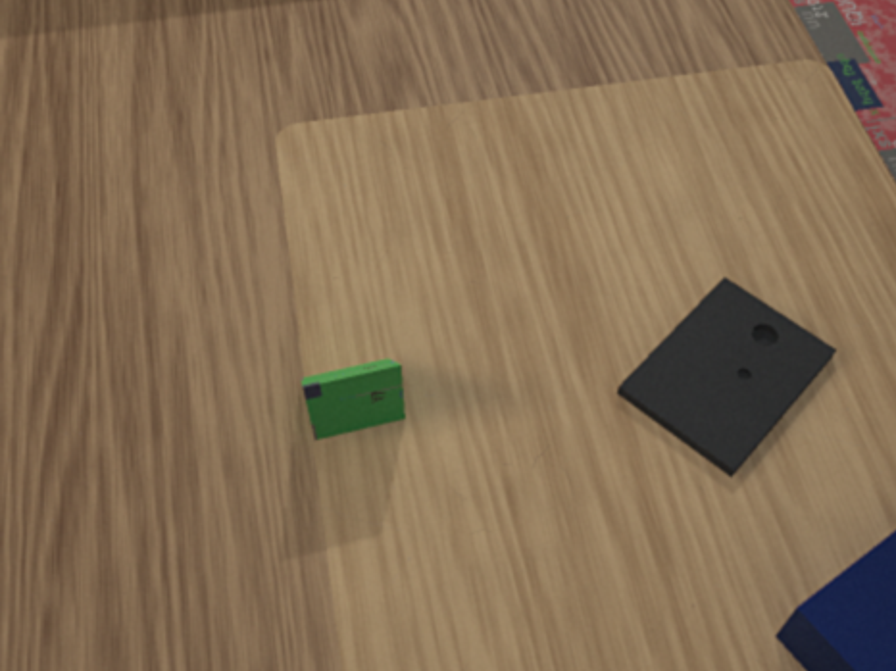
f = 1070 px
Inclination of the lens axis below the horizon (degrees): 56 degrees
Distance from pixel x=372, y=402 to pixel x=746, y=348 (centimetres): 24.6 centimetres
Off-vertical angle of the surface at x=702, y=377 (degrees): 90 degrees
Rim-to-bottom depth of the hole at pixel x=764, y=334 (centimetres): 0.7 centimetres
